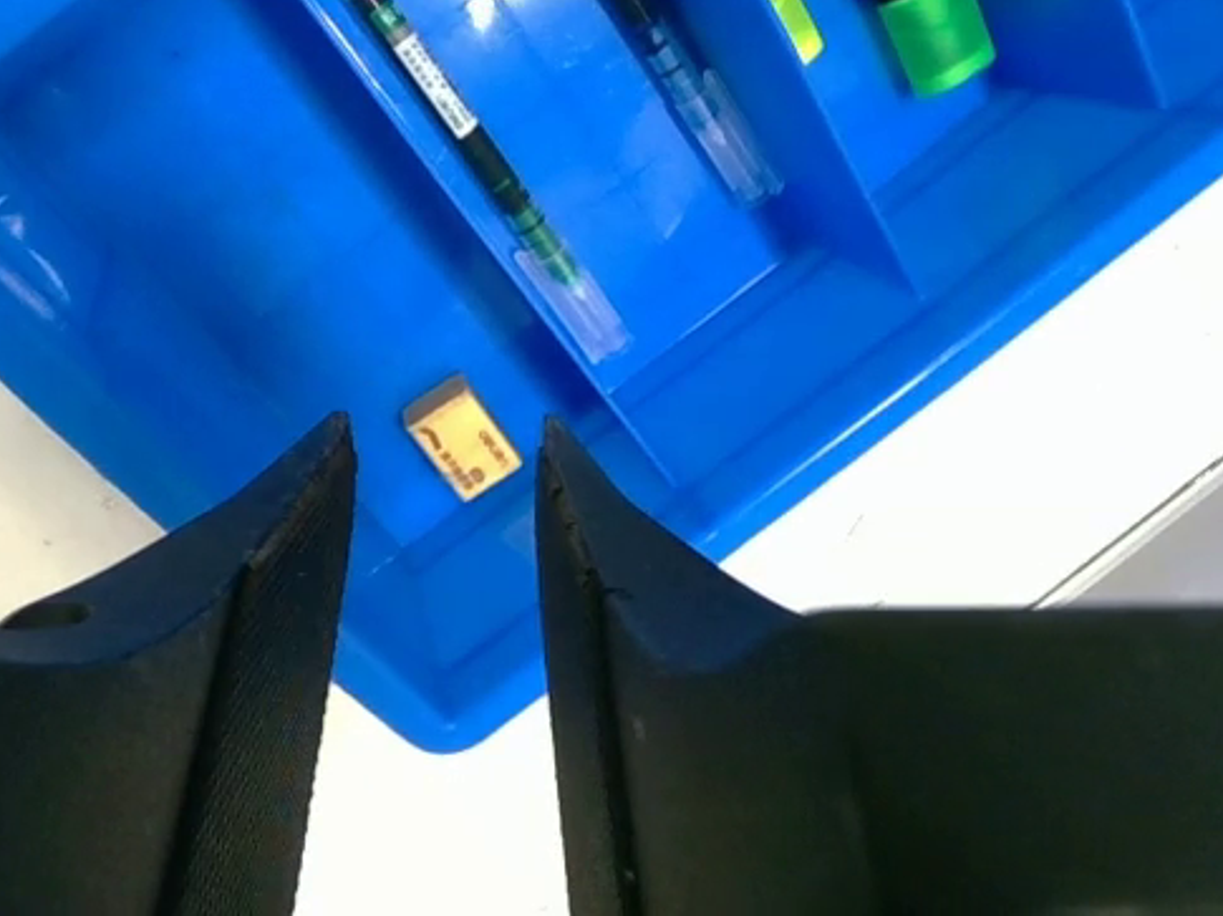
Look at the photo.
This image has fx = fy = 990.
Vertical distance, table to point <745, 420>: 5.8 centimetres.
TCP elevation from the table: 14.4 centimetres.
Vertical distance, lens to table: 27.7 centimetres.
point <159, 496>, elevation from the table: 8.3 centimetres.
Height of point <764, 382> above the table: 4.9 centimetres.
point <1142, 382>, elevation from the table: 0.0 centimetres.
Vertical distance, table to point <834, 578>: 0.0 centimetres.
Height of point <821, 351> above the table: 5.4 centimetres.
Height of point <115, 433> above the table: 8.3 centimetres.
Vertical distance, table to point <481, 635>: 6.3 centimetres.
